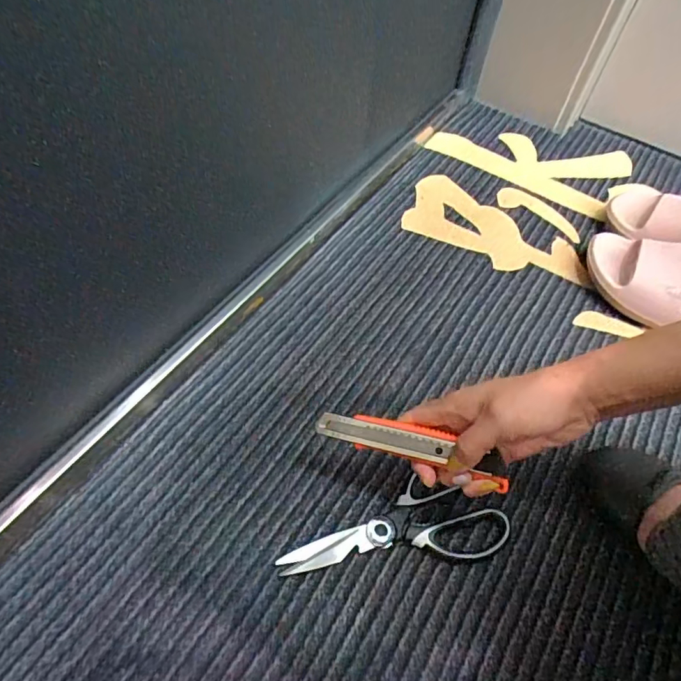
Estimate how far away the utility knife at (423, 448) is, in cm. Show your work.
Edge pixels: (318, 419), (508, 481)
True span across the view: about 15.6 cm
Span in the image = sqrt((508 - 318)^2 + (481 - 419)^2) = 200 px
Focal length: about 500 px
Depth = focal length * true span / span in the image = 500 * 15.6 / 200 = 39.0 cm
